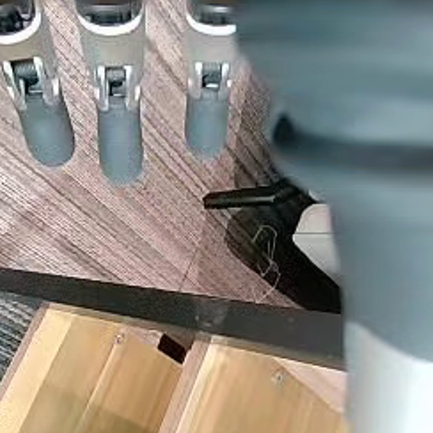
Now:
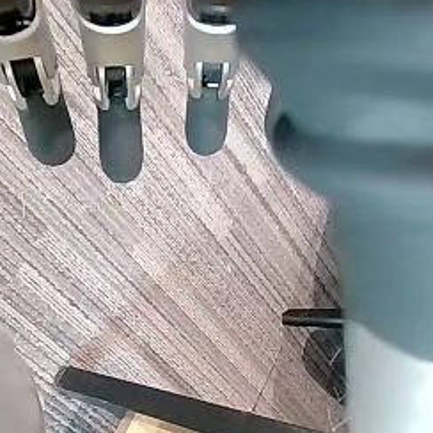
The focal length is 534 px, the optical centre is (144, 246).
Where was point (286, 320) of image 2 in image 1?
[207, 203]
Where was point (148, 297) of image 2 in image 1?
[59, 189]
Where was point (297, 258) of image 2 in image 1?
hidden
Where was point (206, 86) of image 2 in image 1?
on the gripper
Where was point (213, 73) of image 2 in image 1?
on the gripper
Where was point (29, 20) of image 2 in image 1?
on the gripper
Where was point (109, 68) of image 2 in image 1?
on the gripper
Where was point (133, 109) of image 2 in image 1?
on the gripper
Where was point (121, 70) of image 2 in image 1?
on the gripper
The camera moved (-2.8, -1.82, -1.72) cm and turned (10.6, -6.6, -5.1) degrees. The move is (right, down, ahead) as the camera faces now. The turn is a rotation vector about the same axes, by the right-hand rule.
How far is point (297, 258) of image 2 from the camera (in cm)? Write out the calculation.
Same point in image 1: hidden, so can't triangulate
Estimated depth ≈ 79.4 cm
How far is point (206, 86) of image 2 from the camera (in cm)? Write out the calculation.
Same point in image 1: it moves with the camera, so can't triangulate
Estimated depth ≈ 14.5 cm
